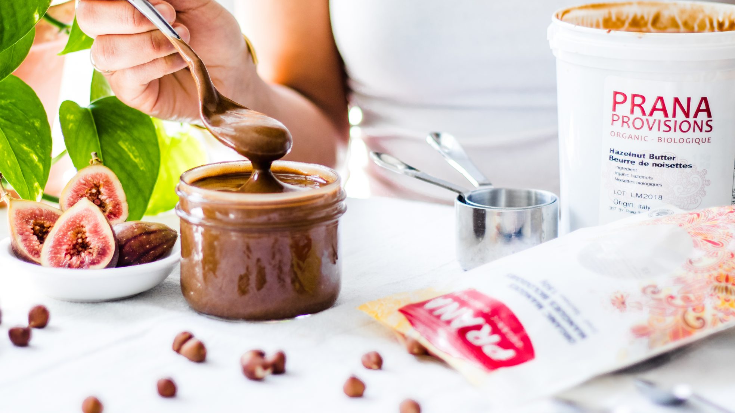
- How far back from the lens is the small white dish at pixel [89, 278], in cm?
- 75.2 cm
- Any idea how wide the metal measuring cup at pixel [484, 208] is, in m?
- 0.050 m
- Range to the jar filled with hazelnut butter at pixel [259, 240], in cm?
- 71.4 cm
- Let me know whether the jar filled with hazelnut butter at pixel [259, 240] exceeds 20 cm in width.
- No
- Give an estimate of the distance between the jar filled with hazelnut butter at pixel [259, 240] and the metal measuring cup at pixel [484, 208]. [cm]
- 16.0 cm
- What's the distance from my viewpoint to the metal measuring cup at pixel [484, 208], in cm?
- 79.6 cm
